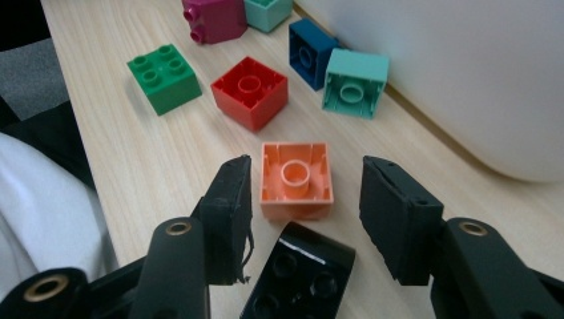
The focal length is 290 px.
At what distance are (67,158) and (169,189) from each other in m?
0.15

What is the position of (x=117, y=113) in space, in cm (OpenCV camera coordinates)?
(-10.5, -2.9, 18.4)

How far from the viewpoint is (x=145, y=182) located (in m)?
0.16

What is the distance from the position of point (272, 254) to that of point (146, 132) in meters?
0.11

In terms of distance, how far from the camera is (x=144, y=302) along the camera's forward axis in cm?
4.8

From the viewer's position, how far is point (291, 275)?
0.367 ft

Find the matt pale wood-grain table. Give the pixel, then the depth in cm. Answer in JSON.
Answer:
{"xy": [153, 165], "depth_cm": 16.3}

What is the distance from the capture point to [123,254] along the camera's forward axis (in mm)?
137

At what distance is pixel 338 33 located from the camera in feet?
0.63

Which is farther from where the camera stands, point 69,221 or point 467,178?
point 69,221

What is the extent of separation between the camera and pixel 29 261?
16.6 cm

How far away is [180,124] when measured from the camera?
6.99 inches

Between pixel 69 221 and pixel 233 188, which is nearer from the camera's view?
pixel 233 188

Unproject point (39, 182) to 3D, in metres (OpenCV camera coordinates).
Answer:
(-0.161, 0.016, 0.191)

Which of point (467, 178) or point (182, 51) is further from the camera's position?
point (182, 51)

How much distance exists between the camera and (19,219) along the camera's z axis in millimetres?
177

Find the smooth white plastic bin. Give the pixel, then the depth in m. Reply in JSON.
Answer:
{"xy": [466, 73], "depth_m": 0.129}

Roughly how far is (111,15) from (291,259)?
252 mm

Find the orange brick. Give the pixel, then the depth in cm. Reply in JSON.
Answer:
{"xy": [297, 180], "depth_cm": 13.9}

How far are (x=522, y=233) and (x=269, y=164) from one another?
125 mm
